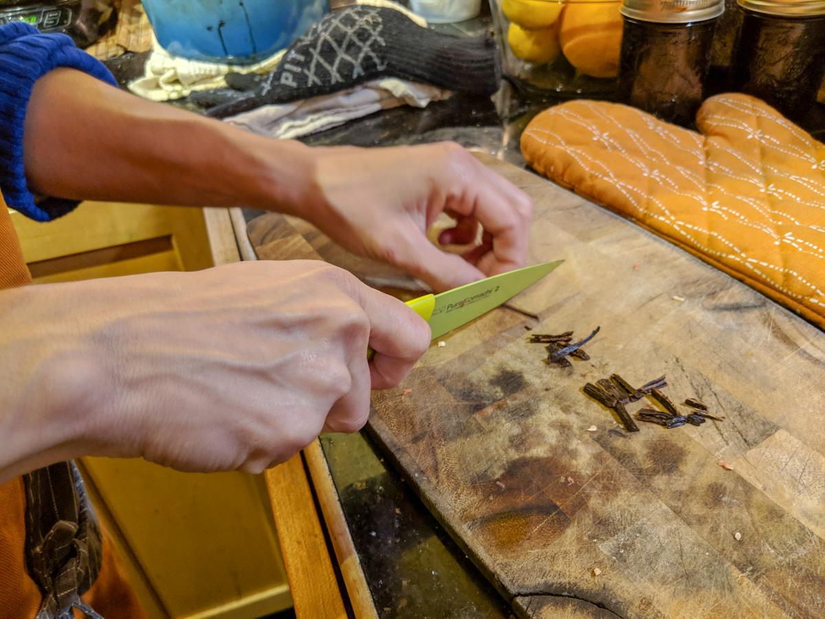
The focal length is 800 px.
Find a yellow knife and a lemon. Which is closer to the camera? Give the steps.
Yellow knife: pixel (475, 298), depth: about 57.2 cm
Lemon: pixel (533, 42), depth: about 81.9 cm
Comparison: 57.2 < 81.9
Answer: yellow knife
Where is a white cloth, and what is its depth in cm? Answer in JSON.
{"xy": [335, 107], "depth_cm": 84.5}
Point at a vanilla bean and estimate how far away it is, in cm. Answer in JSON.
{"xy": [575, 345], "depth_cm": 56.7}
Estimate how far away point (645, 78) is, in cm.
76.1
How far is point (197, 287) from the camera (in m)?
0.411
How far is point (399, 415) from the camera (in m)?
0.532
